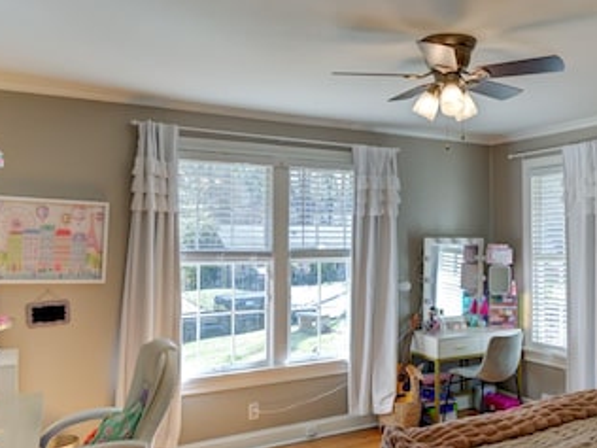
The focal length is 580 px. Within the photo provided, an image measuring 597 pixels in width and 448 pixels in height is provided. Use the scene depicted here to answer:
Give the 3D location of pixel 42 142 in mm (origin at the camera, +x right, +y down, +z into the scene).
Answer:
(-1468, -479, 3737)

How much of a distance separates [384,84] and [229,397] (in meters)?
2.38

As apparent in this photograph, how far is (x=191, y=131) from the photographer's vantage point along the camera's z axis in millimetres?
4049

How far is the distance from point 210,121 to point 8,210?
1310 mm

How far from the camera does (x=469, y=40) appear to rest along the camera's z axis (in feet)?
7.93

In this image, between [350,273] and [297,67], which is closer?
[297,67]

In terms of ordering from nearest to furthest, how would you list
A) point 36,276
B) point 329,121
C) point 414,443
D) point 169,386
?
1. point 414,443
2. point 169,386
3. point 36,276
4. point 329,121

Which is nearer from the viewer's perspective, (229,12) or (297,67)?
(229,12)

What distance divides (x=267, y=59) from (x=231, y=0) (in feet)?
2.30

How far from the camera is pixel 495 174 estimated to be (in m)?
5.07

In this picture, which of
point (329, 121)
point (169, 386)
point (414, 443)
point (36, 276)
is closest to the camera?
point (414, 443)

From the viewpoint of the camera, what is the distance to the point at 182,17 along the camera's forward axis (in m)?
2.50

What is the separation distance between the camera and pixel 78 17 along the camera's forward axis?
258cm

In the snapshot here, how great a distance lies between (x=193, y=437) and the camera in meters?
4.07

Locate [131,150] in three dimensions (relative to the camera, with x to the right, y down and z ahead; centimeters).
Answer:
(-103, -47, 393)

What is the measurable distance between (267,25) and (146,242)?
6.01 ft

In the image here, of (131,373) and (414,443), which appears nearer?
(414,443)

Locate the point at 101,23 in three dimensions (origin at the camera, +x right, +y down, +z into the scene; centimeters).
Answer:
(-81, -84, 263)

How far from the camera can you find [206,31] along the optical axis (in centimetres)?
264

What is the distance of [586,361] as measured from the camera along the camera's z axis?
3.98 meters

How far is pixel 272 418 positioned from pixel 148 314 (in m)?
1.21

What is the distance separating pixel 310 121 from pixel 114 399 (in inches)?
89.5

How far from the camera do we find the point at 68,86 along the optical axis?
3.73 metres
